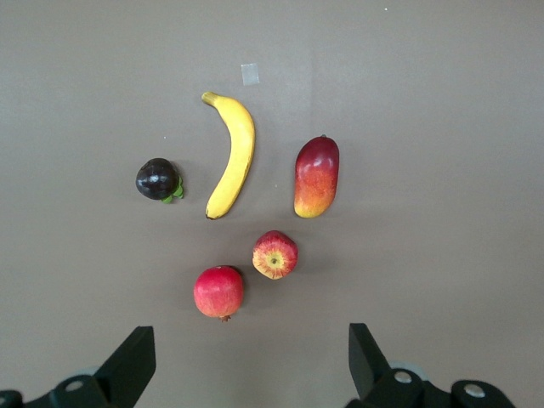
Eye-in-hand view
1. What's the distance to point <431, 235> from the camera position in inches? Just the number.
20.7
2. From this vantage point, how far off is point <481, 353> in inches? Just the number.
22.2
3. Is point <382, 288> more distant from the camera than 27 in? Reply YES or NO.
NO
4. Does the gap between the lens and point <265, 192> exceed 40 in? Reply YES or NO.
NO
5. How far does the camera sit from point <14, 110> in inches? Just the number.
20.1
